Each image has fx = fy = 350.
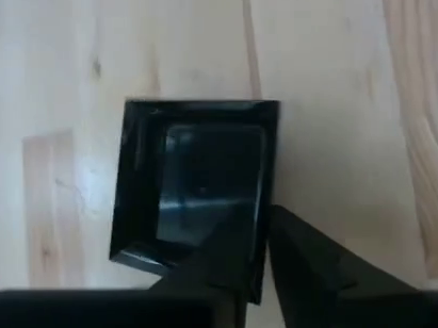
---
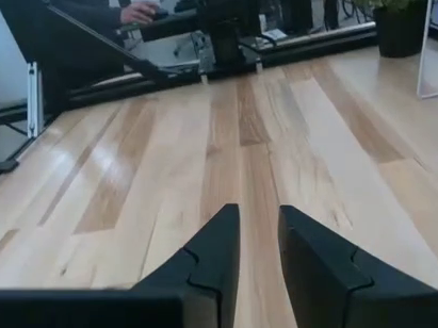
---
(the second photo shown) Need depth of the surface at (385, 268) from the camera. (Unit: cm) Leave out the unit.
6.5
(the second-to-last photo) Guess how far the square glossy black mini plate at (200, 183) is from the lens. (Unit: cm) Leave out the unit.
11.3
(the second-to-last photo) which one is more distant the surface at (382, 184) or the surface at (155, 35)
surface at (155, 35)
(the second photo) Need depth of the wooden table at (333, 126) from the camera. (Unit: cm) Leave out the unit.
41.1
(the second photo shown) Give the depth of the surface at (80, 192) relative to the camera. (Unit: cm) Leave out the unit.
41.5
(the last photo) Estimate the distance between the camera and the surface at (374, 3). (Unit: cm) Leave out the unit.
47.8
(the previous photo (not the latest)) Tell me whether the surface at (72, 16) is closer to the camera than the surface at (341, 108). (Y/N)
N
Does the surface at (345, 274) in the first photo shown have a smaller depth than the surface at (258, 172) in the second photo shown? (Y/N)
Y
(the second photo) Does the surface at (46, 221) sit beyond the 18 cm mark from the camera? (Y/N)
Y
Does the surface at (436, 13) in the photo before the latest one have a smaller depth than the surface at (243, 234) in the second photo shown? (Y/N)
Y
